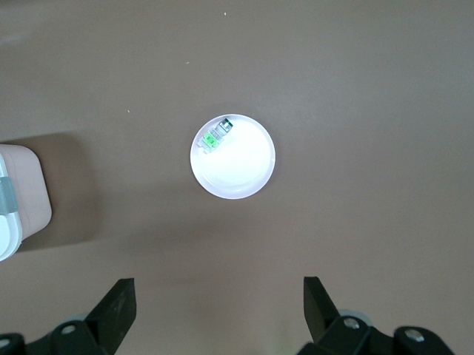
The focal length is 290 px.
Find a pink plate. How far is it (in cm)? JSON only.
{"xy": [244, 174], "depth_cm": 64.3}
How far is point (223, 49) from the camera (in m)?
0.611
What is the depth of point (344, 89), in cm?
61.9
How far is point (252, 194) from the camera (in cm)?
63.5
